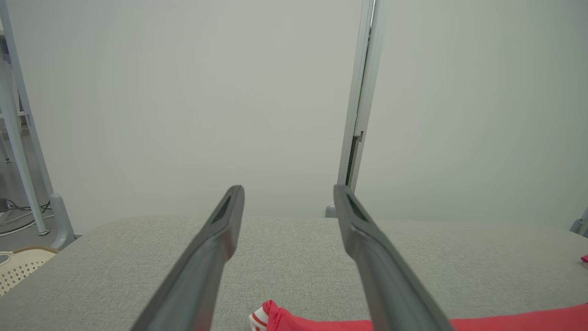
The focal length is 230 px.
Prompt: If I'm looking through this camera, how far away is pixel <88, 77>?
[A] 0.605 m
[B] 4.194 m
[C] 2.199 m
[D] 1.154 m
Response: A

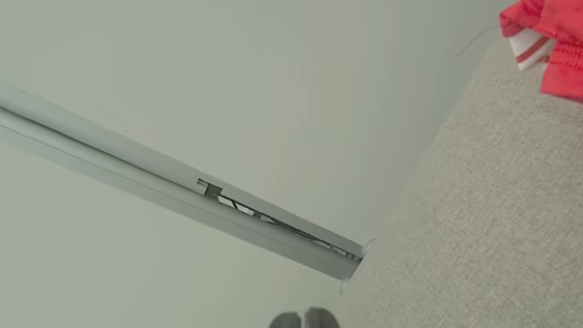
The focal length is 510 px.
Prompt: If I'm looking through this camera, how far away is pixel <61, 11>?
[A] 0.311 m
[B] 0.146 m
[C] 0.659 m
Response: C

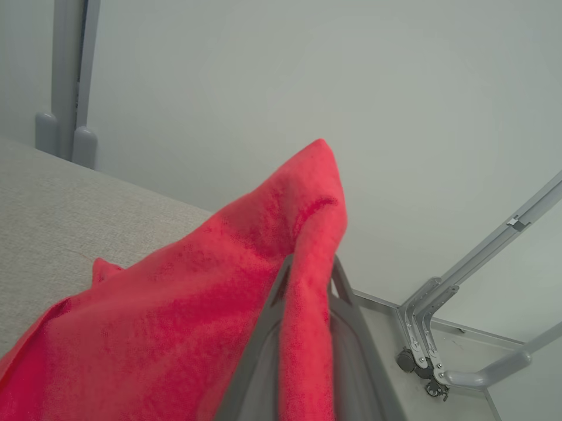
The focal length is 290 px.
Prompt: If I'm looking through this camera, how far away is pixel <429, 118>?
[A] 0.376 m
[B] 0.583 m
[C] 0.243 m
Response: B

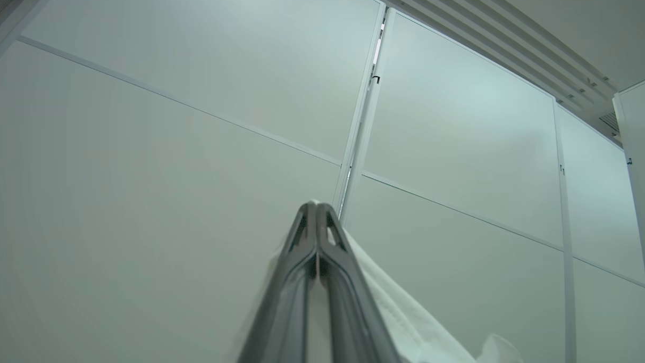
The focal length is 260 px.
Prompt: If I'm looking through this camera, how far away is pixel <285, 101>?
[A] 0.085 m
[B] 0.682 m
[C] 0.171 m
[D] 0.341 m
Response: B

